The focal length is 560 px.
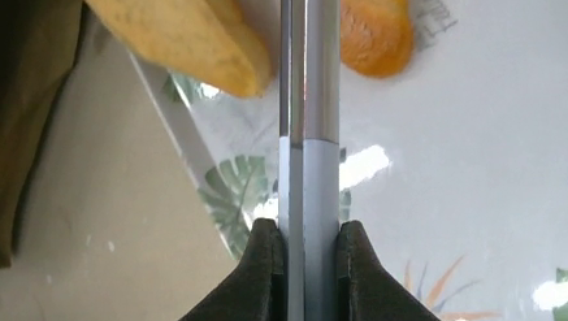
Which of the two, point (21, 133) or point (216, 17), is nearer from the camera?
point (216, 17)

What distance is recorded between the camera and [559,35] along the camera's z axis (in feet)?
0.905

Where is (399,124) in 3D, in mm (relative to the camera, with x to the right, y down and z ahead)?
(66, -20, 314)

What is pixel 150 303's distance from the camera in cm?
40.9

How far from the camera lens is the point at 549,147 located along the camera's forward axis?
282mm

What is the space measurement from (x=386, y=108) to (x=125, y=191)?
202mm

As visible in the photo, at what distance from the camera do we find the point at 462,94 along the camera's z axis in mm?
299

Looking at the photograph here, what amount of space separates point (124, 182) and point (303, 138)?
0.309 meters

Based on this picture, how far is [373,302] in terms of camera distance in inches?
3.54

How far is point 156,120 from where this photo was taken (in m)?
0.393

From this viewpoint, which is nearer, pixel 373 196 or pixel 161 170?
pixel 373 196

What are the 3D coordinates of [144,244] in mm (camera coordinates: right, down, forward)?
(-99, 60, 407)

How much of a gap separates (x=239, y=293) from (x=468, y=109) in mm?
234

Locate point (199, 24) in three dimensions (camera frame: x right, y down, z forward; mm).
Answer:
(-46, -75, 315)

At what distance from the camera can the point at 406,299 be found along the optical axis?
91 millimetres

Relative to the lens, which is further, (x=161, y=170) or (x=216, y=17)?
(x=161, y=170)

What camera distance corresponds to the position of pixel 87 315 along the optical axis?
0.435m

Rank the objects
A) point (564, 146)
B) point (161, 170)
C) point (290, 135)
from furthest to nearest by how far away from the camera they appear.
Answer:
point (161, 170)
point (564, 146)
point (290, 135)

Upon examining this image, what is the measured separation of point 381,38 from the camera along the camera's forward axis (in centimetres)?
28.8

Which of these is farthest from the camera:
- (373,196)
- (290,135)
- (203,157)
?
(203,157)

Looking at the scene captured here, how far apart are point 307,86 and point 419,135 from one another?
0.196m

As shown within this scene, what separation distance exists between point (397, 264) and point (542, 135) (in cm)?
10.8

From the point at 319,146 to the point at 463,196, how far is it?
200 millimetres
